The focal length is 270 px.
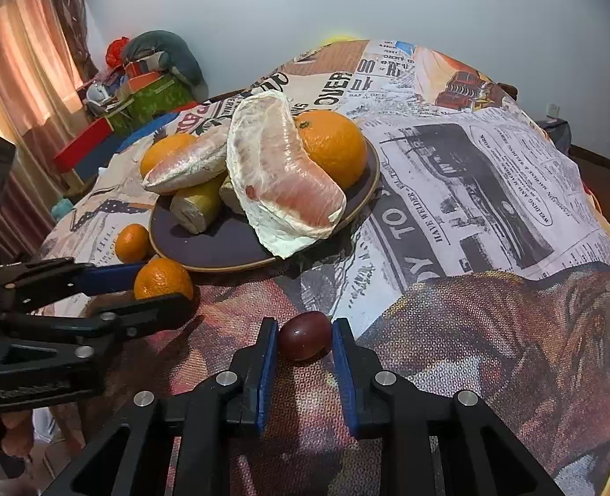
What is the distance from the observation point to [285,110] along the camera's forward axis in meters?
0.155

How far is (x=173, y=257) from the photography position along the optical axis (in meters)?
0.169

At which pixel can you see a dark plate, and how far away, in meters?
[222, 245], 0.185 meters

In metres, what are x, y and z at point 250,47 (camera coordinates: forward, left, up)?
(1.215, 0.300, 1.142)

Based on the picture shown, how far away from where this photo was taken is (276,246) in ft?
0.482

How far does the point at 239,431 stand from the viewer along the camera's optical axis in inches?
2.42

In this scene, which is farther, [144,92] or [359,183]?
[144,92]

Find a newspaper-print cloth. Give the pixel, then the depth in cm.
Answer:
[464, 181], 18.2 cm

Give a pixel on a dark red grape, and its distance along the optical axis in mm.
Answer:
(305, 336), 113 mm

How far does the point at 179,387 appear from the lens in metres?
0.116

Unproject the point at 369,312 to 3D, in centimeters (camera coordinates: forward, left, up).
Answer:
(12.9, -3.2, -3.1)

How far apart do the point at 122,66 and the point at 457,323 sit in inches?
81.35

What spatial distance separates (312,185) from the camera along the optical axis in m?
0.140

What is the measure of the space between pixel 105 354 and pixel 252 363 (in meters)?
0.059

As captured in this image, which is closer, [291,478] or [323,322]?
[291,478]

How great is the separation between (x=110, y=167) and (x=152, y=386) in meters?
0.457

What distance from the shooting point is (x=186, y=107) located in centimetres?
96.0

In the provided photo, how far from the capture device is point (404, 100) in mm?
349

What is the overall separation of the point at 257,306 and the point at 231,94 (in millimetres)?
995
